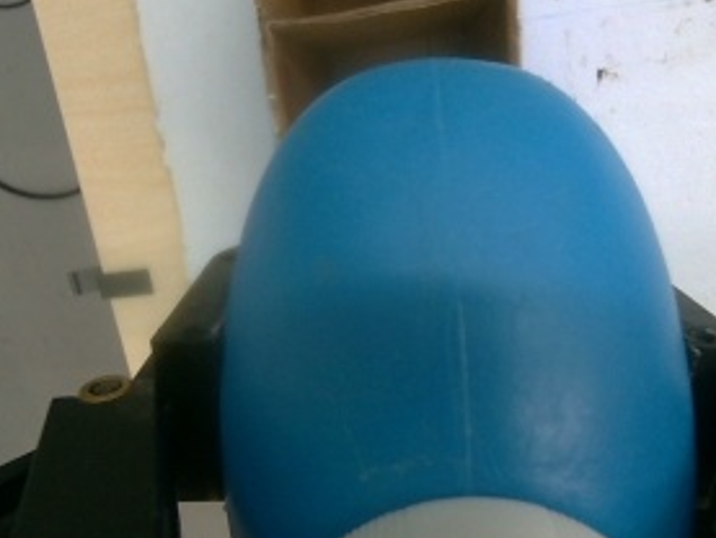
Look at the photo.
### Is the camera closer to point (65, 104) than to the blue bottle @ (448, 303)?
Nope.

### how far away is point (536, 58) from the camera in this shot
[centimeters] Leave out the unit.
36

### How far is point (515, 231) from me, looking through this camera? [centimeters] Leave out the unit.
7

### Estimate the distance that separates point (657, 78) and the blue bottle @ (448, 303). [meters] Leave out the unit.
0.37

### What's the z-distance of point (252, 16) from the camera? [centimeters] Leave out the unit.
38

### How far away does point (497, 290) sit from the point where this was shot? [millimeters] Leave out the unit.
66

